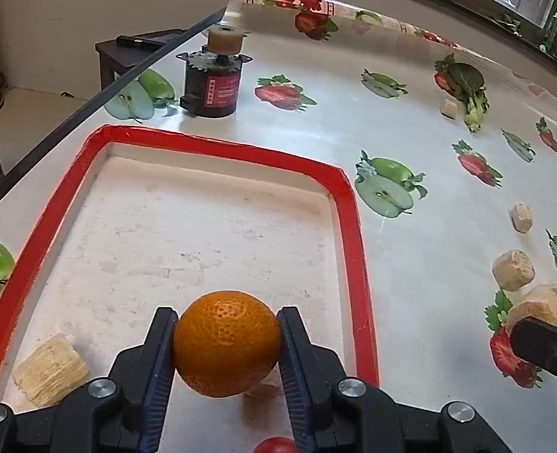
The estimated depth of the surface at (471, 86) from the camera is 562 mm.
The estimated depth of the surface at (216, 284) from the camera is 229 mm.
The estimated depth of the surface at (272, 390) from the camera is 188 mm.
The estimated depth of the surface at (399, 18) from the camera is 1159 mm.
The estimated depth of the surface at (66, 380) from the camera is 145 mm.
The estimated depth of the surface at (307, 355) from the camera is 93 mm.
